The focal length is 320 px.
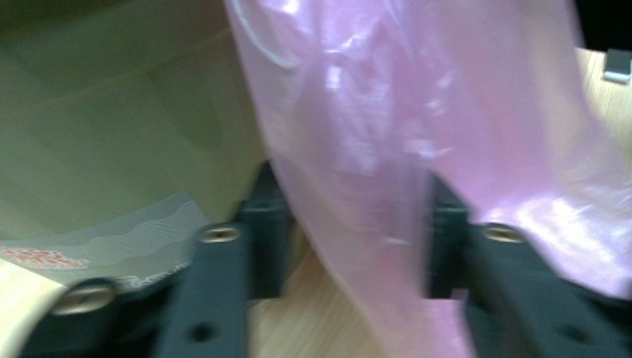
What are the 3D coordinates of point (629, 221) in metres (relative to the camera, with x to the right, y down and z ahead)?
(0.222, 0.030, 0.227)

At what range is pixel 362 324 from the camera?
19.3 centimetres

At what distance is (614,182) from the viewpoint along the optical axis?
245mm

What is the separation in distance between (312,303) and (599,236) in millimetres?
205

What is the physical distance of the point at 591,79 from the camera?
0.327 metres

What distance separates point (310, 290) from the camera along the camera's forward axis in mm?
210

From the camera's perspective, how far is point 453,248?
77 millimetres

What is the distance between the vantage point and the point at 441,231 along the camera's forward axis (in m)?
0.077

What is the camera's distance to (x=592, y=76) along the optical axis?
33.0 centimetres

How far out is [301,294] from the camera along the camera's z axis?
208 millimetres

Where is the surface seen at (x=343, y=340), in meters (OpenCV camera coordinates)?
(0.016, 0.094, 0.187)

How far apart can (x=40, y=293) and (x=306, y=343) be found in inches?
7.48

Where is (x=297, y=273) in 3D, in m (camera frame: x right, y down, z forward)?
(-0.013, 0.064, 0.218)

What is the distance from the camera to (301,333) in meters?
0.192
